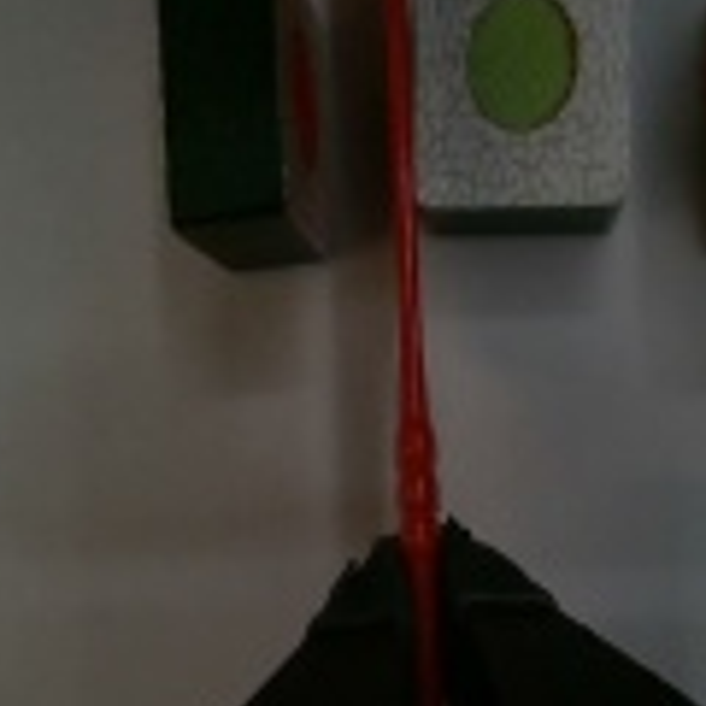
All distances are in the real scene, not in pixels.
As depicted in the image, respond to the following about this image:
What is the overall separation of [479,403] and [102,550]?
0.081 meters

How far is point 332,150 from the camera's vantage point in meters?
0.188

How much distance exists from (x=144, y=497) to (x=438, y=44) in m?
0.090

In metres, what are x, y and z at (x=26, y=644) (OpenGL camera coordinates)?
(-0.069, -0.046, -0.193)

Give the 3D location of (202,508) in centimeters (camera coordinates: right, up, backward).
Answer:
(-3.1, -2.4, -18.8)

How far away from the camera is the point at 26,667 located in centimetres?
19.3

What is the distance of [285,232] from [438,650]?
0.208 ft

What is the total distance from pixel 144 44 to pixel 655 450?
4.73 inches

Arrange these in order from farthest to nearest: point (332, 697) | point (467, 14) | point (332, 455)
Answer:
point (332, 455) > point (467, 14) > point (332, 697)

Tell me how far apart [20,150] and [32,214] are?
1.1 centimetres

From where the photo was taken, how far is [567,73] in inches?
5.94

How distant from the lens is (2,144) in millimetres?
201

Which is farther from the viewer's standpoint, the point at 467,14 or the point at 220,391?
the point at 220,391

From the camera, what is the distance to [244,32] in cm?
15.0

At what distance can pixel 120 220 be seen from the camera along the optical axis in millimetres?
196

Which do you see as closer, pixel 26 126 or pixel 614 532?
pixel 614 532

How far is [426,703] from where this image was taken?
0.117 m

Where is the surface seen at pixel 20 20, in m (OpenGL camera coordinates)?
(-0.070, 0.052, -0.203)

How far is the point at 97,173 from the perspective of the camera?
0.647 feet

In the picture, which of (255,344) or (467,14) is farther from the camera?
(255,344)

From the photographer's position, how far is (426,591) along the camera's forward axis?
121mm

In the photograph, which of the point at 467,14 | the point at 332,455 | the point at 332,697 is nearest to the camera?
the point at 332,697

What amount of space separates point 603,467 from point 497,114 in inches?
2.20
